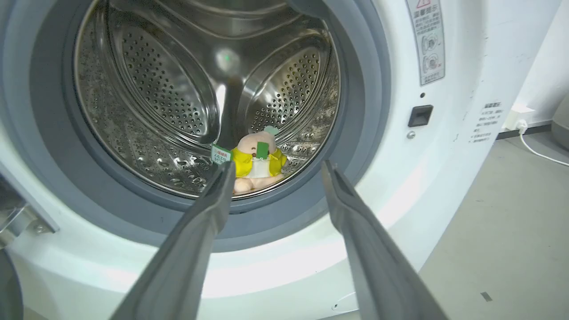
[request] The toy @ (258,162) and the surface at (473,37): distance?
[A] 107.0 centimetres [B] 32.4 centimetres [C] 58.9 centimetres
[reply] [B] 32.4 centimetres
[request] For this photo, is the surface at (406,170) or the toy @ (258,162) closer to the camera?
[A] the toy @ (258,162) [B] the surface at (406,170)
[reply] [B] the surface at (406,170)
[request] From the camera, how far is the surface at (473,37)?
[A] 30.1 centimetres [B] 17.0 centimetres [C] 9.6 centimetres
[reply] [B] 17.0 centimetres
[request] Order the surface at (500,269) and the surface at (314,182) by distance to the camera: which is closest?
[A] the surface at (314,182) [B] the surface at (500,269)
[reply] [A] the surface at (314,182)
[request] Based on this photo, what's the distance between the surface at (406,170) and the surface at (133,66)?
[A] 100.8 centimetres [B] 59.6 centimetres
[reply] [B] 59.6 centimetres
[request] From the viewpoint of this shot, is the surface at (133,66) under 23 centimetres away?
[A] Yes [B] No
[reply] [B] No
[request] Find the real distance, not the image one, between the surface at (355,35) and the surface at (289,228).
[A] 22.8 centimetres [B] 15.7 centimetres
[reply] [A] 22.8 centimetres
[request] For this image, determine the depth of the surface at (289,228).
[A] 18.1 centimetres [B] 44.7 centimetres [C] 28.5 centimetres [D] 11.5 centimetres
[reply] [C] 28.5 centimetres
